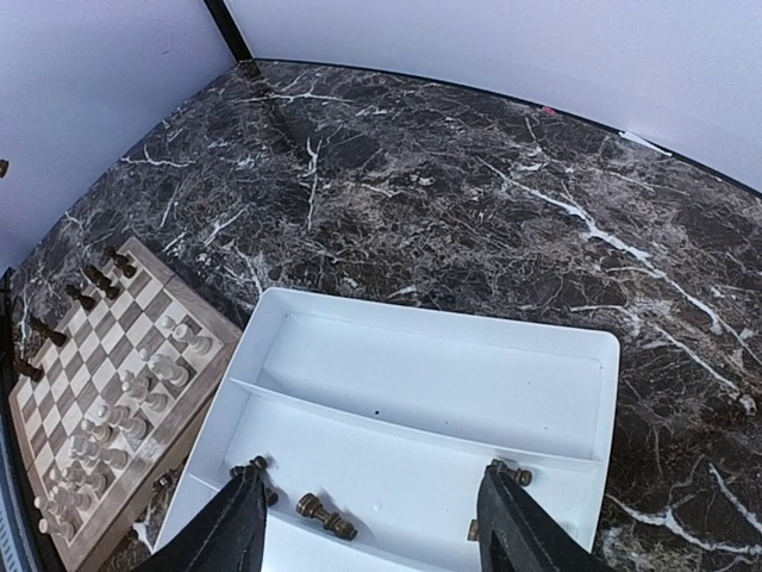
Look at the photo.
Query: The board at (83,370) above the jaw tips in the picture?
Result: yes
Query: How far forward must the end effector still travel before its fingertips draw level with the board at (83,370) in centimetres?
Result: 22.0 centimetres
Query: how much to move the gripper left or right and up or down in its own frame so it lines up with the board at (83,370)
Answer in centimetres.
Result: 30.7 centimetres to the left, then 14.6 centimetres down
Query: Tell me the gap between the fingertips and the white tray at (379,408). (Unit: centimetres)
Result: 18.8 centimetres
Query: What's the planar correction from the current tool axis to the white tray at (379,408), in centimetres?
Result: 0.5 centimetres to the right, then 11.0 centimetres down
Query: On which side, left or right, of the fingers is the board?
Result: left
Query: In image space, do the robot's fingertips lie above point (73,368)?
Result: no
